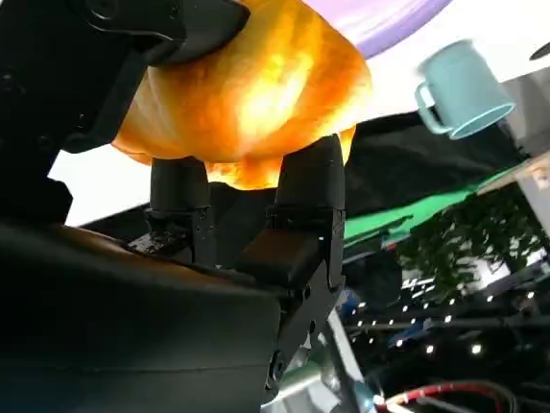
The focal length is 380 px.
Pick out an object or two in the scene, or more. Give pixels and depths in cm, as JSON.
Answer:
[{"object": "mug", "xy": [461, 91], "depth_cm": 41.8}, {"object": "plate", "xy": [363, 2], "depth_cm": 29.0}]

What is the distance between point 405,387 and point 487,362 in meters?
1.19

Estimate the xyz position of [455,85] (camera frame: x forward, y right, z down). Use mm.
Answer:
(422, 208, -140)

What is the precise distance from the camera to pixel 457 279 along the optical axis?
4.01 metres

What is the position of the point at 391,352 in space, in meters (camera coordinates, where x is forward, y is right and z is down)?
(5.567, 1.734, 2.177)

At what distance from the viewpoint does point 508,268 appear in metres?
3.94

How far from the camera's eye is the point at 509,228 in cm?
379.0

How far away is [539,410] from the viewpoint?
386.7 centimetres

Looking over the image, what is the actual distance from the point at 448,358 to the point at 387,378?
93.3 cm

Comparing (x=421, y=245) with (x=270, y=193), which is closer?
(x=270, y=193)

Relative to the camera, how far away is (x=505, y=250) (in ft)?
12.57

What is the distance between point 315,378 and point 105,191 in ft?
3.50

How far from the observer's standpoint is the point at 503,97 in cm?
40.7

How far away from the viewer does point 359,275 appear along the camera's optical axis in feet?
11.44

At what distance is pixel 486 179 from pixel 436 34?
729 mm

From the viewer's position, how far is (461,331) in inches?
209.14

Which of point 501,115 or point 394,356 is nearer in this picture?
point 501,115

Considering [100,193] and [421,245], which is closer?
[100,193]
